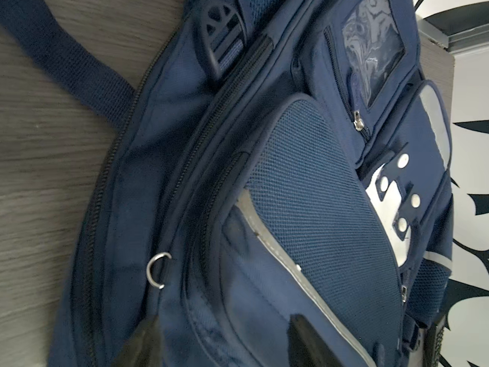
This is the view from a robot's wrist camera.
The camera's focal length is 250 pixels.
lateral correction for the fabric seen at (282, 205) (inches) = 1.5 right
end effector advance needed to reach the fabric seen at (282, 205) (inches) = 2.6
